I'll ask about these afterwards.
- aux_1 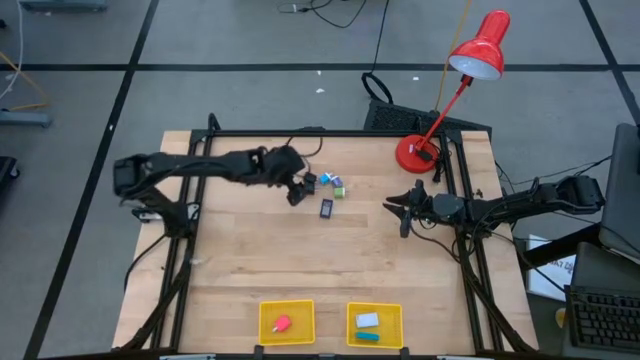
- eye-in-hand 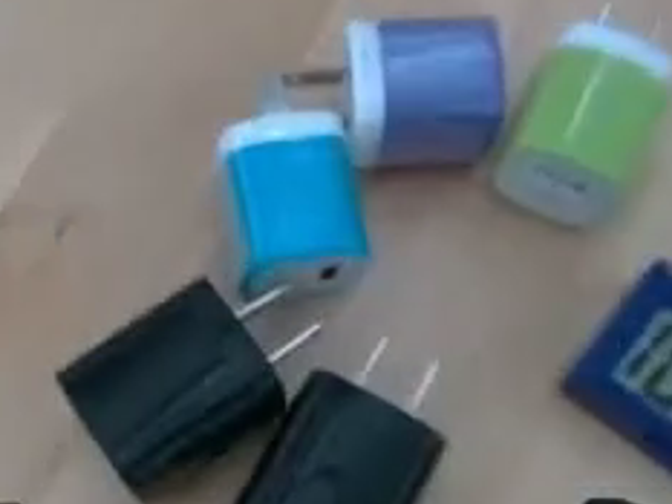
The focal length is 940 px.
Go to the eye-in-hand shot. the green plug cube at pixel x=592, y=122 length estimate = 1.7 inches
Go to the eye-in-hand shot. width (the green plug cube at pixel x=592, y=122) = 1.1 inches
